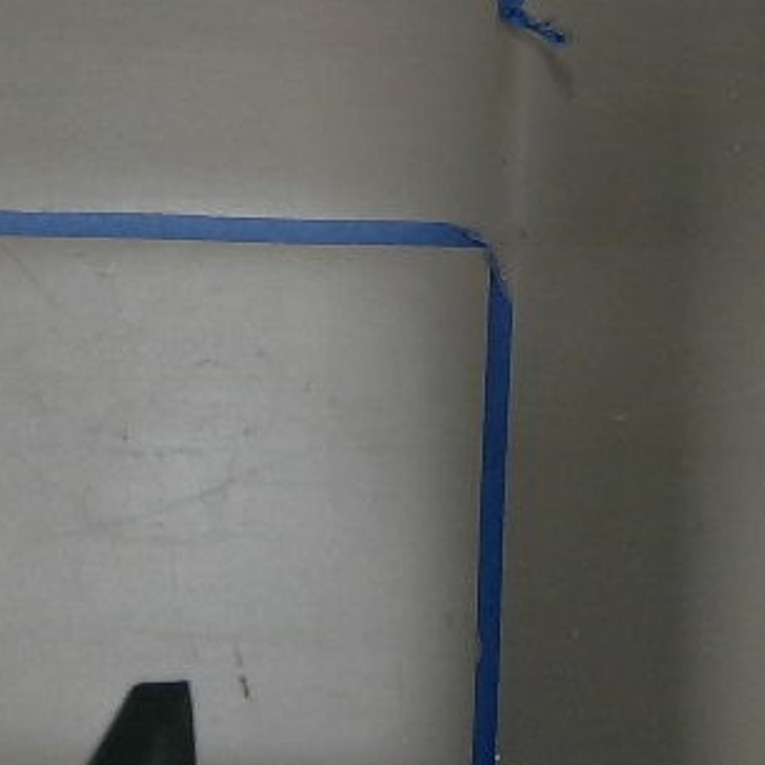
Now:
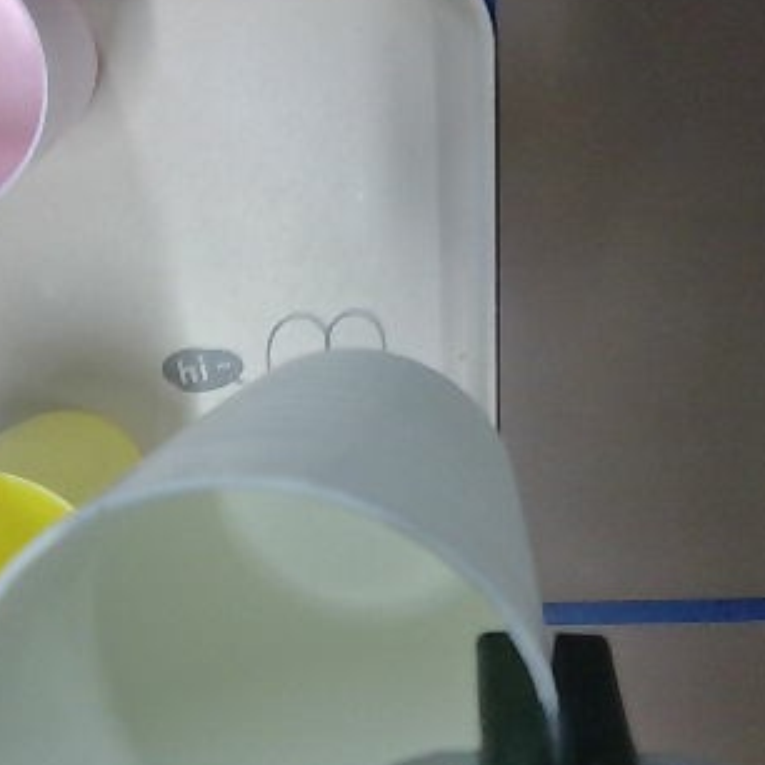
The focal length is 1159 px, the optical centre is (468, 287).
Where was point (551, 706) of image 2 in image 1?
on the gripper
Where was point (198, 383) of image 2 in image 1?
out of view
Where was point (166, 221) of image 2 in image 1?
out of view
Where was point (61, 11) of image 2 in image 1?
out of view
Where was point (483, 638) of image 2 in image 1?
on the gripper
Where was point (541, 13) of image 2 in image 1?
out of view
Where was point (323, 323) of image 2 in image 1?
out of view
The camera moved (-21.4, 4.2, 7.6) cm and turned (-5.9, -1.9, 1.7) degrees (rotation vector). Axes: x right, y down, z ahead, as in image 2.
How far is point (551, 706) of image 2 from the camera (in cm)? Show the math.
Match in image 1: it moves with the camera, so can't triangulate
Estimated depth: about 13.7 cm
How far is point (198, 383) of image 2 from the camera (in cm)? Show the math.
Match in image 1: out of view, so can't triangulate
Estimated depth: about 40.9 cm
